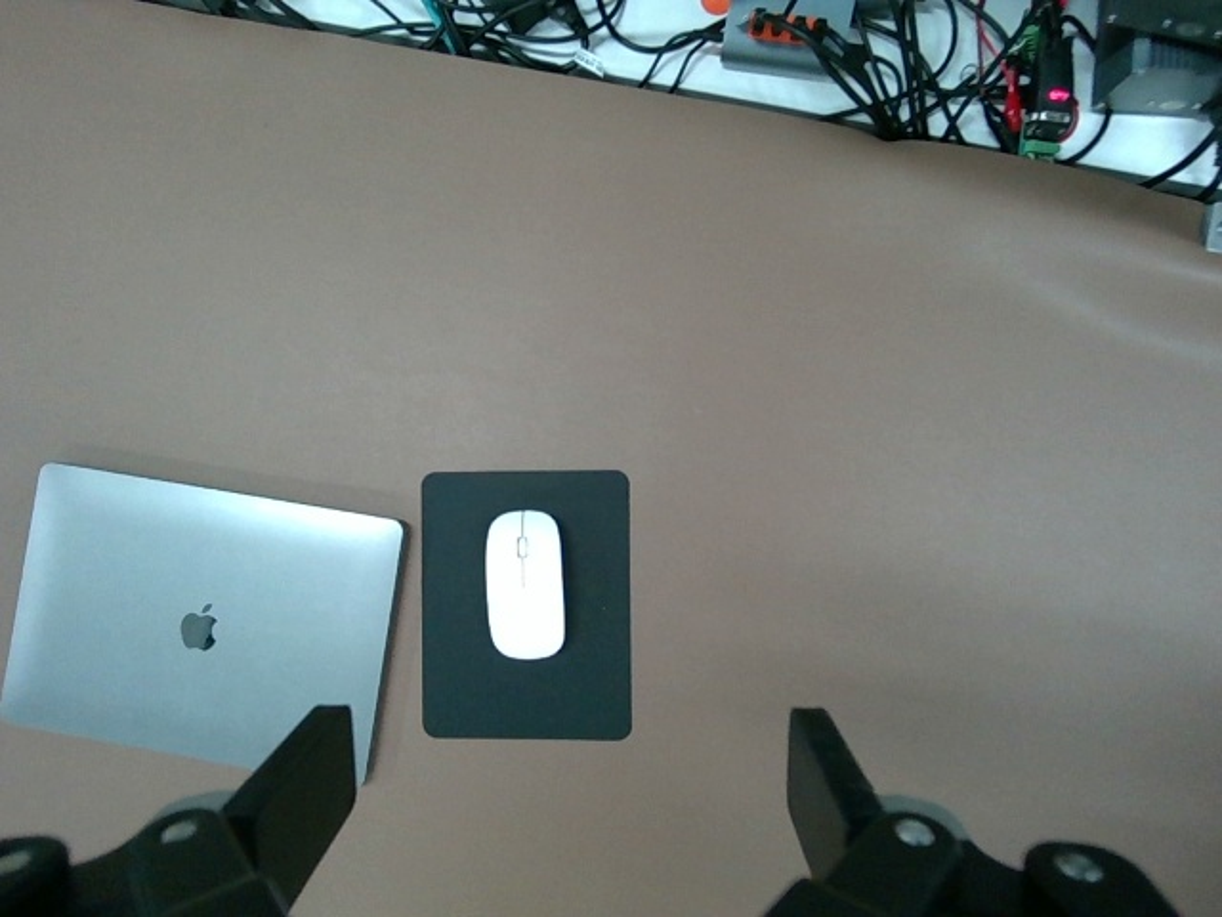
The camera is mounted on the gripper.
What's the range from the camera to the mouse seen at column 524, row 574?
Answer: around 56.2 centimetres
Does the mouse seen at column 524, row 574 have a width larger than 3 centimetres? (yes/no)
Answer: yes
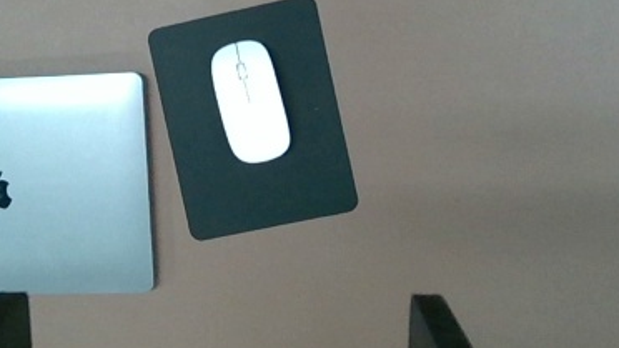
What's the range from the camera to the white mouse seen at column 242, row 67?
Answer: around 60.0 centimetres
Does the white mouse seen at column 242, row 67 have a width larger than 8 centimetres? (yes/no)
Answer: no
